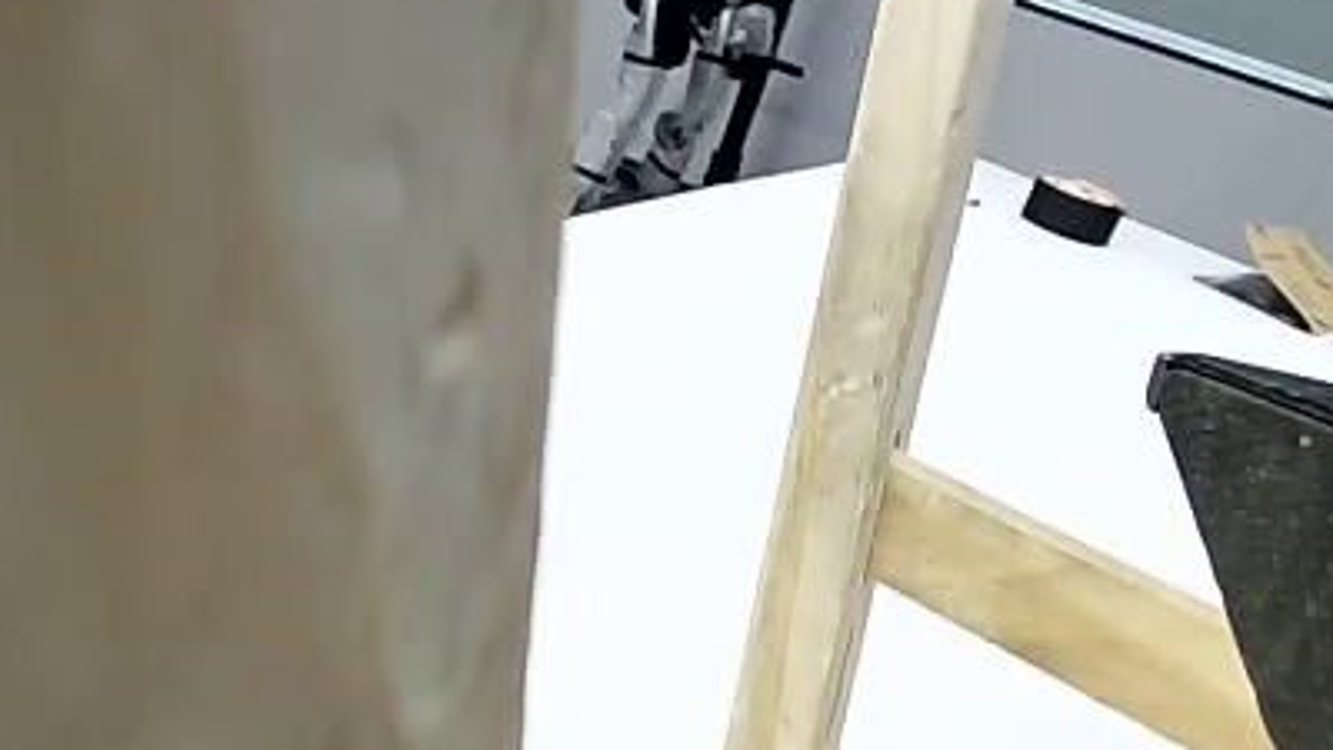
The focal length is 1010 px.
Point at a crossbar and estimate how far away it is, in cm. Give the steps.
Pixel: (1058, 605)
Edges: (1064, 681), (1126, 563)
Size in pixels = √((1126 − 1064)² + (681 − 563)²) = 133 px
Real size ≈ 2.6 cm
Depth = focal length × real size ÷ size in pixels = 1010 × 2.6 ÷ 133 = 19.7 cm
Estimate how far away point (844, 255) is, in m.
0.179
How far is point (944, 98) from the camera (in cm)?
16.4
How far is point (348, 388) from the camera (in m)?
0.048
